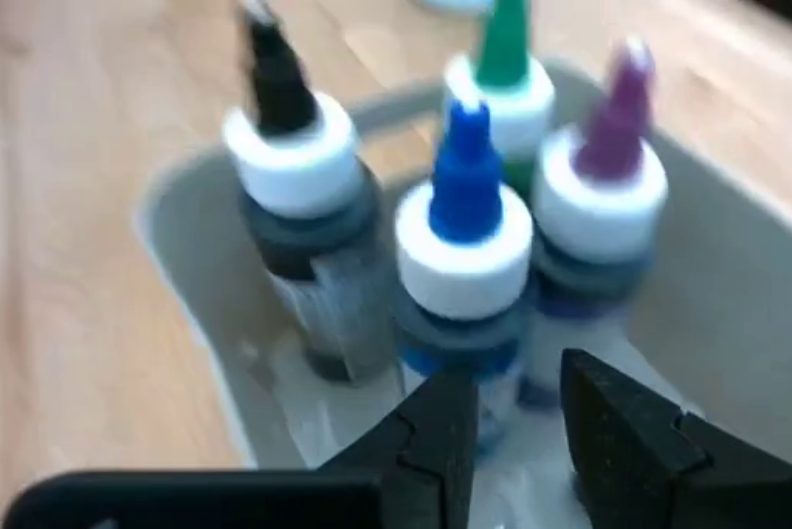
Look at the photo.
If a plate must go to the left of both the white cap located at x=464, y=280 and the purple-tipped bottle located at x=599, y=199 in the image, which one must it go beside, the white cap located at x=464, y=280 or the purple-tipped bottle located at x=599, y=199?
The white cap.
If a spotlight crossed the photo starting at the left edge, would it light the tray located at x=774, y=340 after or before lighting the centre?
After.
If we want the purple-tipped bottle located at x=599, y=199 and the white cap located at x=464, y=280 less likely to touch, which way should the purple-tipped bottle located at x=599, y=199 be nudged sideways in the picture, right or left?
Right.
